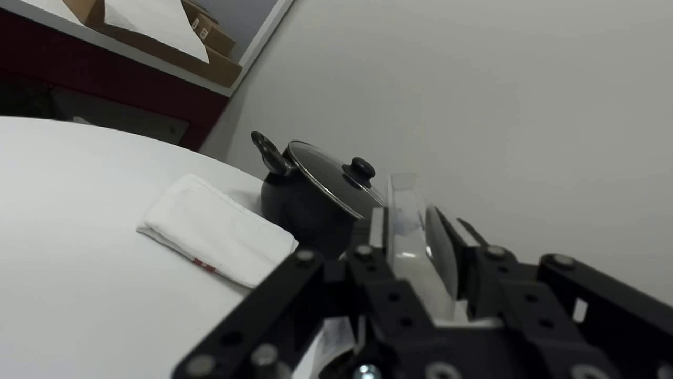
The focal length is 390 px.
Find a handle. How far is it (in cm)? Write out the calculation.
Location: (274, 161)
Edge pixels: (253, 131), (284, 174)
Apparent span = √((284 - 253)² + (174 - 131)²) = 53 px
True span ≈ 7.4 cm
Distance from the camera = focal length · true span / apparent span = 390 · 7.4 / 53 = 54.5 cm
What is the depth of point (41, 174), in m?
0.378
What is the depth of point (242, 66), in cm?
125.1
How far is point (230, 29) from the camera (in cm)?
124.1
